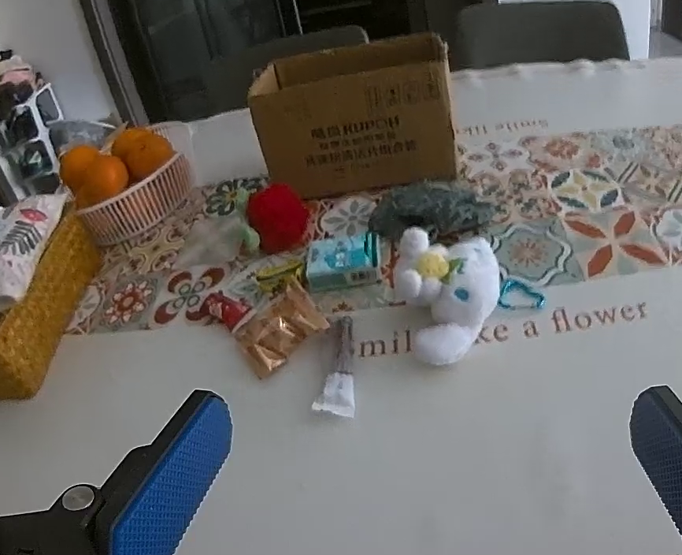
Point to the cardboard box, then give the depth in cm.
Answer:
[353, 128], 54.5 cm

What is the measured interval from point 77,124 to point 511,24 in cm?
172.8

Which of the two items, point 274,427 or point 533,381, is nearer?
point 533,381

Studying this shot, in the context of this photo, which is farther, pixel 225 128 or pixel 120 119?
pixel 120 119

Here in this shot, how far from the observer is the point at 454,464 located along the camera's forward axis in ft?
1.062

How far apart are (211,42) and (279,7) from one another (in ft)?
1.077

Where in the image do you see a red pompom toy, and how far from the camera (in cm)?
[279,218], 52.7 cm

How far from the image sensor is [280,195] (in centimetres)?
53.7

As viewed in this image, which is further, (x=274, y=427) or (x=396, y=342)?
(x=396, y=342)

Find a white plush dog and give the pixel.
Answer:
(450, 289)

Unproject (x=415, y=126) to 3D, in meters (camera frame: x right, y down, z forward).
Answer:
(0.083, -0.173, 0.535)

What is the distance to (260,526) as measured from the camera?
32.4cm

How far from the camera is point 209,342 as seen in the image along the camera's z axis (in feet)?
1.573

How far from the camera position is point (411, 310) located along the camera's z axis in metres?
0.443

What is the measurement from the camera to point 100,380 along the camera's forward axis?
1.565 ft

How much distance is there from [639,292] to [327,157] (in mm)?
382

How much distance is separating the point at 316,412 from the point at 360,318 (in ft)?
0.343

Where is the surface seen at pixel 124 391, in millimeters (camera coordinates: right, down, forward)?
(-225, 116, 456)

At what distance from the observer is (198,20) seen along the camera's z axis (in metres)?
1.702

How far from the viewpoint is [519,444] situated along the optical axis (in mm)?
319
